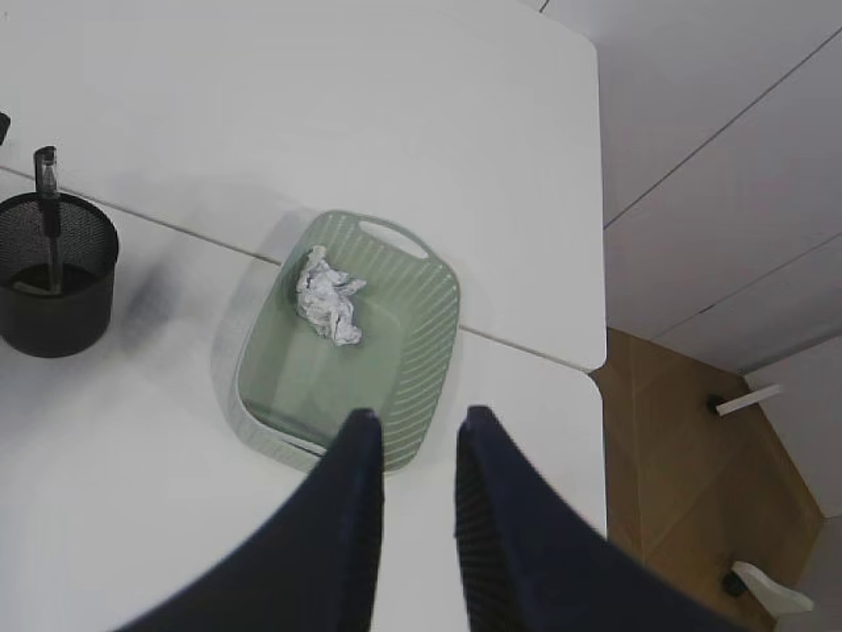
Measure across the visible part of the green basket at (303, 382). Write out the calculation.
Physical span ~ 21.9 cm
Opposite edges: (303, 468), (400, 226)
Span in pixels = sqrt((400 - 303)**2 + (468 - 226)**2) = 261 px
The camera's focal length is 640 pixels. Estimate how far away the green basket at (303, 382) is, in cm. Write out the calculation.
Depth = focal length * physical span / span in pixels = 640 * 21.9 / 261 = 53.7 cm
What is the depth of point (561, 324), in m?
0.723
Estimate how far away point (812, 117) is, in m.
1.096
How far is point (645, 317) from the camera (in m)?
1.677
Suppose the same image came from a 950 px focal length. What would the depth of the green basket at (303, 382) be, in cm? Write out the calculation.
Depth = focal length * physical span / span in pixels = 950 * 21.9 / 261 = 79.7 cm
